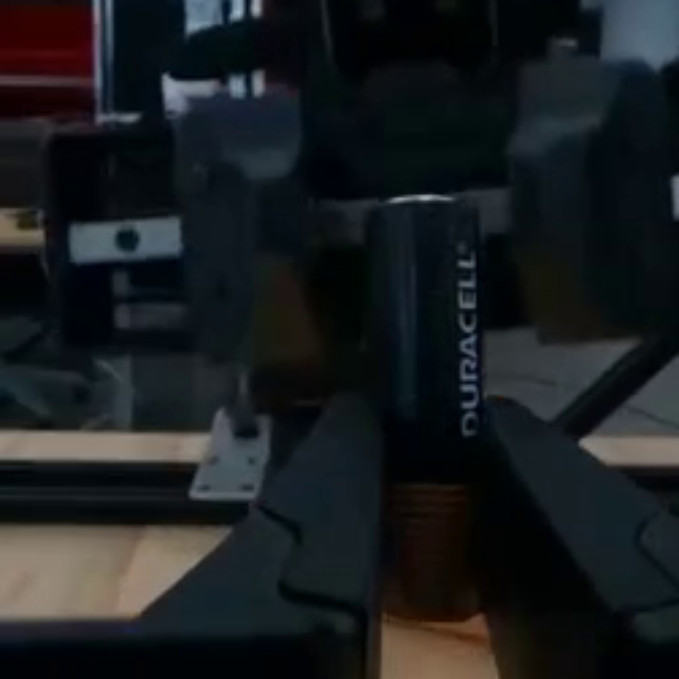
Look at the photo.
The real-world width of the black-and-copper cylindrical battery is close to 1.2 cm.
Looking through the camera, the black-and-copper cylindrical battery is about 10.4 cm away.
